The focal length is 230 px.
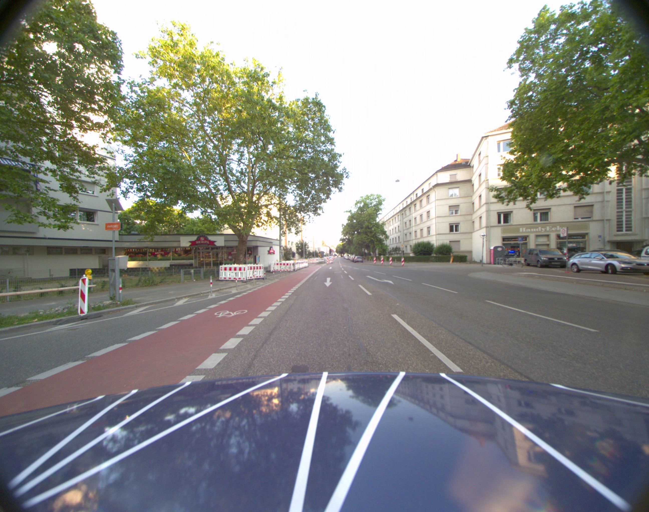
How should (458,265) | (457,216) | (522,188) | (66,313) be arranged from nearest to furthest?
1. (66,313)
2. (522,188)
3. (458,265)
4. (457,216)

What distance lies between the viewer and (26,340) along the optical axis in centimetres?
526

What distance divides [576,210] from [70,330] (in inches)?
1621

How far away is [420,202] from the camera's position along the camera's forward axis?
157 ft

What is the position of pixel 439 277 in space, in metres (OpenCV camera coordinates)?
(7.74, 1.32, 15.46)

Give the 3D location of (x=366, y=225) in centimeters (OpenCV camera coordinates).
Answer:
(951, -771, 5377)

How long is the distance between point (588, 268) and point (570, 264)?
166cm

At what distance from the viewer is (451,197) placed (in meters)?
38.7

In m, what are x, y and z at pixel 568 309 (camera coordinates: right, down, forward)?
(7.37, 1.55, 6.93)

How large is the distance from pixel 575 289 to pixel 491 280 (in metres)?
3.62

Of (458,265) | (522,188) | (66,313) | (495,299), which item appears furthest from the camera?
(458,265)

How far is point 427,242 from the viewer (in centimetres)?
3774

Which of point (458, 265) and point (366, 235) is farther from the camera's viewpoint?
point (366, 235)

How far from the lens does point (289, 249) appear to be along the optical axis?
173 ft

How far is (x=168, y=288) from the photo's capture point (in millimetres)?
13069

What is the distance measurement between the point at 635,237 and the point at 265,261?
137 feet

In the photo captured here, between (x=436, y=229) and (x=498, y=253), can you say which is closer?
(x=498, y=253)

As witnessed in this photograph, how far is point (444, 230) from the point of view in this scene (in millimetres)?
39186

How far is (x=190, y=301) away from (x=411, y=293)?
9.31 meters

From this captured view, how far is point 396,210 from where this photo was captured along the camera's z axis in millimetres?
68929

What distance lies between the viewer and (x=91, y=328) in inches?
239

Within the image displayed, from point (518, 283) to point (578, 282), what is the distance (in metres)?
2.44

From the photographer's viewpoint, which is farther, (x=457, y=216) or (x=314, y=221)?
(x=457, y=216)
